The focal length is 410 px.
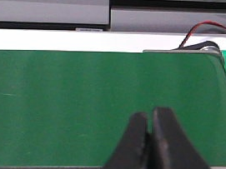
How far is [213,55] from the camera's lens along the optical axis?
1.261 feet

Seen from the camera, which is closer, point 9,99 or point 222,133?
point 222,133

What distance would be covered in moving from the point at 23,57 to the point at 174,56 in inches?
5.42

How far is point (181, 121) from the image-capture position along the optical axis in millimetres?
307

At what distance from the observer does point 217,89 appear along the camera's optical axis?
0.34 meters

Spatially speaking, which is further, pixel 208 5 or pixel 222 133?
pixel 208 5

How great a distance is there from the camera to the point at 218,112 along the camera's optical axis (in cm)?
31.5

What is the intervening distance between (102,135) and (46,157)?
4.0cm

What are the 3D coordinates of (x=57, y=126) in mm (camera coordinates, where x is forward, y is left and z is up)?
(301, 39, -29)

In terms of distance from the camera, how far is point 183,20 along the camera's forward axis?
22.20 inches

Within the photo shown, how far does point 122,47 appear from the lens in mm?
533

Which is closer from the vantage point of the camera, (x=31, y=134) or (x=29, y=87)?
(x=31, y=134)

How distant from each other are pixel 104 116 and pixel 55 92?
5.1 cm

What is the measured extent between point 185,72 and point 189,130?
0.08 m

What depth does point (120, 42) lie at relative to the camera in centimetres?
54.3

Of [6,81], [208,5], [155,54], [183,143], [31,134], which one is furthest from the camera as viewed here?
[208,5]

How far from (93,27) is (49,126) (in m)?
0.30

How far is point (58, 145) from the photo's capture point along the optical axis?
28.6cm

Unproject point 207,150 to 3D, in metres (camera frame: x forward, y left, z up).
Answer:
(0.281, -0.063, -0.045)

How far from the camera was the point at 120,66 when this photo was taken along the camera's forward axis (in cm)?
36.8

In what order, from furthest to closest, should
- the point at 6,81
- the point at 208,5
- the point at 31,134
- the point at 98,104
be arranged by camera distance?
the point at 208,5, the point at 6,81, the point at 98,104, the point at 31,134

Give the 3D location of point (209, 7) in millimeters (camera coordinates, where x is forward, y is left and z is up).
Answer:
(559, -135, 106)

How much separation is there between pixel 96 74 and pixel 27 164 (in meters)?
0.11
